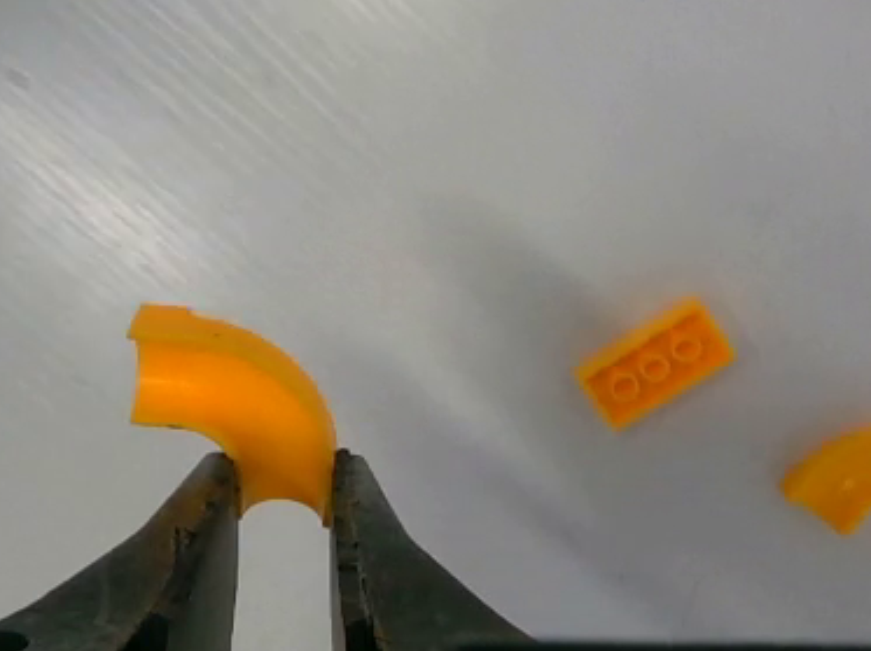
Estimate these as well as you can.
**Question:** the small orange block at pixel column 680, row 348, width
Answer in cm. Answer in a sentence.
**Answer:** A grasp on the small orange block at pixel column 680, row 348 requires a jaw opening of about 1.8 cm.

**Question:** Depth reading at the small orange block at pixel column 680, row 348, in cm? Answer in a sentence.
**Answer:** In camera coordinates, the small orange block at pixel column 680, row 348 has a depth of 20.7 cm.

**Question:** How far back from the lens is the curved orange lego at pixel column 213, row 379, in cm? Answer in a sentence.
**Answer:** Judging by eye, the curved orange lego at pixel column 213, row 379 is 13.4 cm from the camera.

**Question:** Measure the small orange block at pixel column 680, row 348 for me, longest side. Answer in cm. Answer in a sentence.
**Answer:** The true length of the small orange block at pixel column 680, row 348, not its pixel size, is 3.2 cm.

